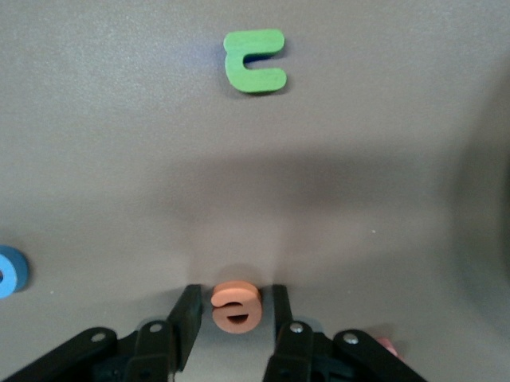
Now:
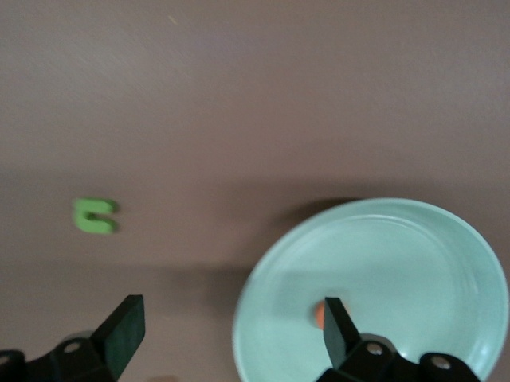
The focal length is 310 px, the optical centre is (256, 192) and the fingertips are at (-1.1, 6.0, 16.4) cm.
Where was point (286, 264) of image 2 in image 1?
out of view
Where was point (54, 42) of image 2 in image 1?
out of view
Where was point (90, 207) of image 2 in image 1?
[253, 42]
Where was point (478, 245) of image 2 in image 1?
out of view
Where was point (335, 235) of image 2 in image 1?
out of view
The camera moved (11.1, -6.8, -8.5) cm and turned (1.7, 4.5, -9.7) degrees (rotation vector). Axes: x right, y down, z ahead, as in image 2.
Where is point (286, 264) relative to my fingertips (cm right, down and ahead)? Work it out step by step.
Same point in image 1: out of view, so can't triangulate
Depth ≈ 22.4 cm
Right of the camera = (x - centre x) * depth / focal length = (286 - 256) * 22.4 / 310 = 2.2 cm
Down from the camera = (y - centre y) * depth / focal length = (264 - 192) * 22.4 / 310 = 5.2 cm
From the fingertips = (right, down, depth) - fingertips = (2.2, 5.2, 22.4) - (-1.1, 6.0, 16.4) = (3.3, -0.8, 6.0) cm
Would closing now pinch that exact spot? no
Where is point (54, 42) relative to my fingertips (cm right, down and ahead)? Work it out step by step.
Same point in image 1: out of view, so can't triangulate
Depth ≈ 19.5 cm
Right of the camera ≈ -12.9 cm
Down from the camera ≈ -9.6 cm
From the fingertips = (right, down, depth) - fingertips = (-12.9, -9.6, 19.5) - (-1.1, 6.0, 16.4) = (-11.8, -15.6, 3.1) cm
Would closing now pinch that exact spot? no
